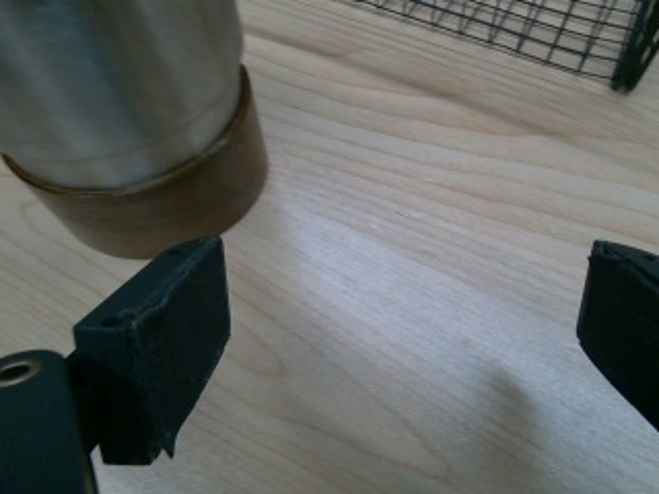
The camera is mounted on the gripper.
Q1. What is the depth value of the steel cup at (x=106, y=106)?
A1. approx. 93 millimetres

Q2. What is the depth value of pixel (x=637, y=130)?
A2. approx. 158 millimetres

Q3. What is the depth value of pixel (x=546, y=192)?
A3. approx. 145 millimetres

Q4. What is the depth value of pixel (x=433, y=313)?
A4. approx. 126 millimetres

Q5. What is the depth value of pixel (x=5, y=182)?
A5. approx. 160 millimetres

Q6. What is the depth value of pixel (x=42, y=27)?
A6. approx. 76 millimetres

